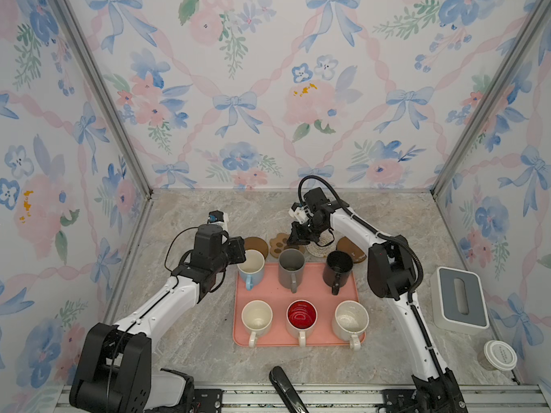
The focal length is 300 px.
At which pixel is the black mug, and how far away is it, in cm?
(337, 270), 97.0 cm
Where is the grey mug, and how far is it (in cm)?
(291, 263), 91.8 cm
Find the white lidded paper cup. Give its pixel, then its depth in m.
(501, 355), 0.773 m
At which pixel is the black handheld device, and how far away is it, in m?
(291, 399), 0.723 m
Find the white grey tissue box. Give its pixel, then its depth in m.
(459, 304), 0.873 m
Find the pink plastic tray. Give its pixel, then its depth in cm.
(314, 289), 95.3 cm
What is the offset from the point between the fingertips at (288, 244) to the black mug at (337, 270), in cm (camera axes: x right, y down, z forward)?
15.4, 7.5, -9.0
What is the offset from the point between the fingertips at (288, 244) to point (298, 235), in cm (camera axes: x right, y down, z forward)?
2.8, -3.6, -9.9
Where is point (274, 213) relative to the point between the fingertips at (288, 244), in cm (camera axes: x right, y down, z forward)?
-4.7, -11.0, 9.7
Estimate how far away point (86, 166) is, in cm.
87.9
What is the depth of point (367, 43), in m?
0.85
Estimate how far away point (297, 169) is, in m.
1.20
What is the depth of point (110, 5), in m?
0.77
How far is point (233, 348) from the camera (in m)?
0.84
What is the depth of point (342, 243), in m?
1.06
